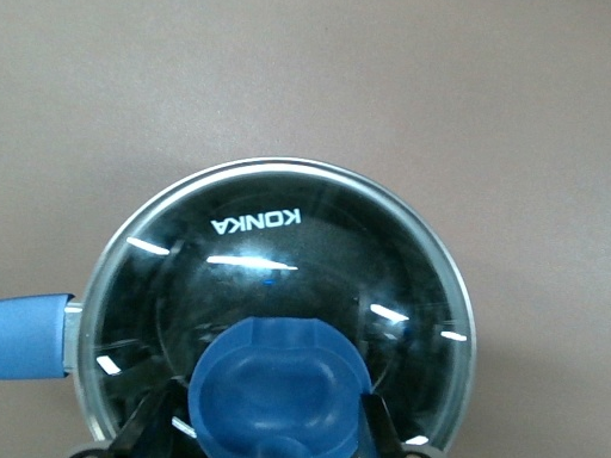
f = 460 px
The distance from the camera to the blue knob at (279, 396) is 15 centimetres.
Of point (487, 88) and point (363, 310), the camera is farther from point (487, 88).
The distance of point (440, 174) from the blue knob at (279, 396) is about 19 centimetres.
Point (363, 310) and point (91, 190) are 18 centimetres apart.
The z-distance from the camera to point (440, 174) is 29 centimetres.
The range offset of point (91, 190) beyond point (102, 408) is 10 centimetres.
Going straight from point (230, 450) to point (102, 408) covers 7 centimetres.
